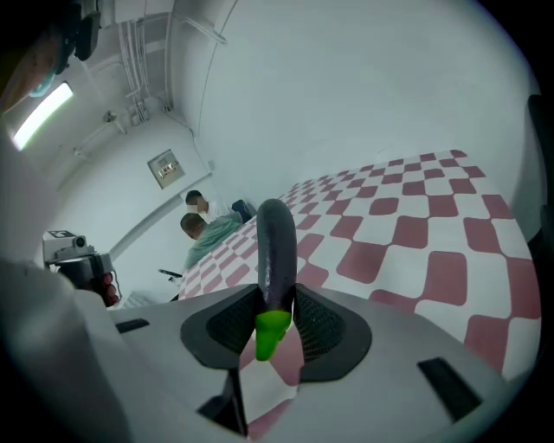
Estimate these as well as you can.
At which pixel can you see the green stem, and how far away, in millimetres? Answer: (271, 331), 79 mm
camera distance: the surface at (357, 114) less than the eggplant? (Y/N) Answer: N.
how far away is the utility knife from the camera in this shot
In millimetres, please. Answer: No utility knife in view.
